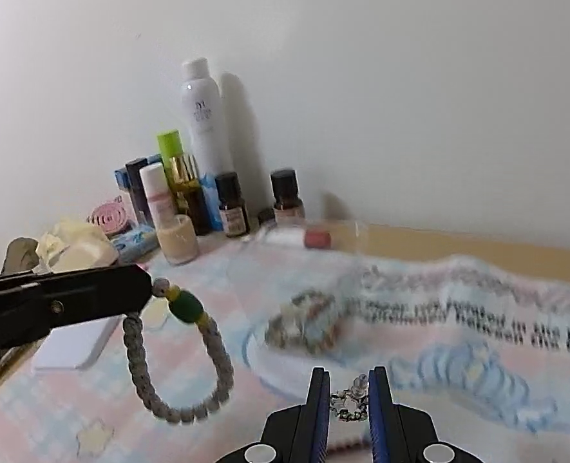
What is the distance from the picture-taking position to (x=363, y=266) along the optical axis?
0.392 m

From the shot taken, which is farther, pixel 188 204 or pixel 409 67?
pixel 188 204

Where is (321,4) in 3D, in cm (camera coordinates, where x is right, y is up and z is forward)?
(3.2, 27.0, 41.3)

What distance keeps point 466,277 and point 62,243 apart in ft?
1.619

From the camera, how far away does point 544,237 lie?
37.9cm

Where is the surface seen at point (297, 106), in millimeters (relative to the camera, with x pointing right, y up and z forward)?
(12, 157, 481)

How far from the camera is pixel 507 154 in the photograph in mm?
373

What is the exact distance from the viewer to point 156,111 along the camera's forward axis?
591mm

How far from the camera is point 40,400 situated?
0.959 feet

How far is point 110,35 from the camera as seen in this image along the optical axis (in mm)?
577

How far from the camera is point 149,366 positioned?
303 mm

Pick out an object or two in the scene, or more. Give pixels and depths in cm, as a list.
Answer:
- box [307, 321]: 29.9 cm

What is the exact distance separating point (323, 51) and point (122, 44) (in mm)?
359

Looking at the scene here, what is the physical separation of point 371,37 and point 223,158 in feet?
0.794

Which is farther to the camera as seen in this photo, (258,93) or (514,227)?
(258,93)

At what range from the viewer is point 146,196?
20.78 inches

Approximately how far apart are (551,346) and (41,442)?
0.419 meters

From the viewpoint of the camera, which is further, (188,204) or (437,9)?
(188,204)
